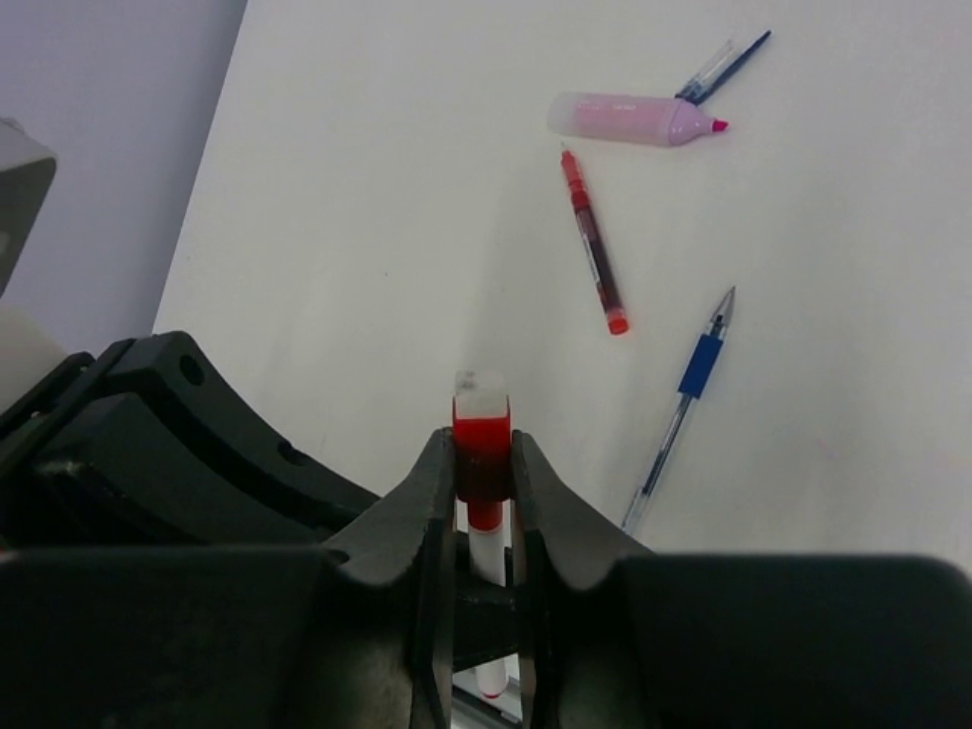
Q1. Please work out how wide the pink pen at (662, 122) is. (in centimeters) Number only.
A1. 2.4

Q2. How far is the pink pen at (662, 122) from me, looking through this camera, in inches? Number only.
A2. 12.0

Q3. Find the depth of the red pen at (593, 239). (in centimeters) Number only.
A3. 31.5

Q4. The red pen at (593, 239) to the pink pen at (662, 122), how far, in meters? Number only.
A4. 0.068

